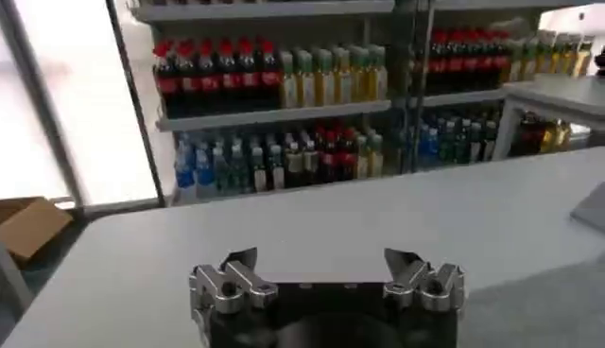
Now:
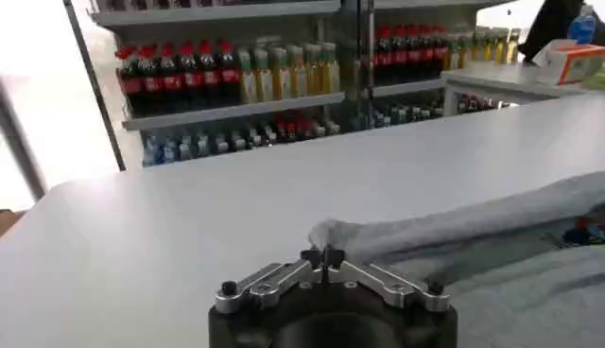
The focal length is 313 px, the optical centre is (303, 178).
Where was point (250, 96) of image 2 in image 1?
[290, 101]
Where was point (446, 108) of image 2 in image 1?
[503, 125]
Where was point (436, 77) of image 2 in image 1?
[492, 87]
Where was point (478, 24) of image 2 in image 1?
[542, 27]
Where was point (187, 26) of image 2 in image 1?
[227, 23]
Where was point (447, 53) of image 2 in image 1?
[508, 61]
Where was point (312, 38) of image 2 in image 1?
[358, 40]
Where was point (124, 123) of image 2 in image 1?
[157, 123]
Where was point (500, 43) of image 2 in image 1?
[569, 52]
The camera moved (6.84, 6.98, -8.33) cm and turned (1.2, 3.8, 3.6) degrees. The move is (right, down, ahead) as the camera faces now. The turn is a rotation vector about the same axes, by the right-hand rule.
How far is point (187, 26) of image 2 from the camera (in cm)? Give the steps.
In image 1: (227, 23)
Lens distortion: small
With the camera's turn undone = (227, 23) rotated by (-1.2, -3.8, -3.6) degrees = (196, 34)
Disparity in x = 196 − 187 = 9 px, too small to triangulate
Estimated depth ≈ 137.4 cm
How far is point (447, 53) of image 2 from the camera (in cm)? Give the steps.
In image 1: (508, 61)
Lens distortion: small
With the camera's turn undone = (508, 61) rotated by (-1.2, -3.8, -3.6) degrees = (471, 61)
Disparity in x = 471 − 447 = 24 px
Pixels from centre = 471 − 303 = 168 px
Depth = (focal length × move right − pixels from centre × move ahead) ÷ disparity = (313 × 6.84 − 168 × (-8.33)) ÷ 24 = (2140.92 − (-1399.44)) ÷ 24 = 3540.36 ÷ 24 = 147.5 cm
